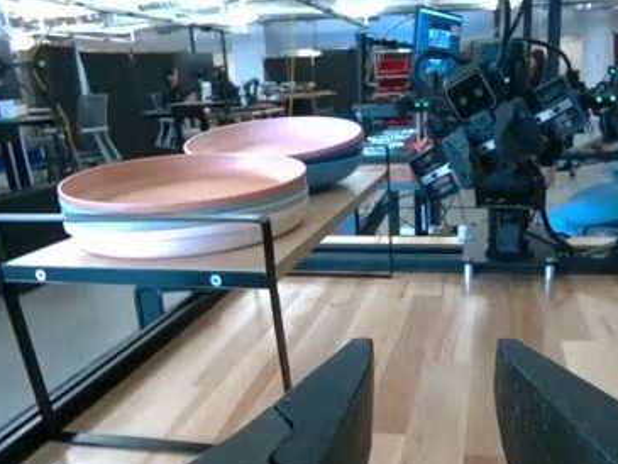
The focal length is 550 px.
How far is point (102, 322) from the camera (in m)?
2.985
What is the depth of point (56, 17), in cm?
420.0
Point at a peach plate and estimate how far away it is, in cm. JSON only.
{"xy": [178, 182], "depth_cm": 49.4}
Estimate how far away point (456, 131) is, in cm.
57.9
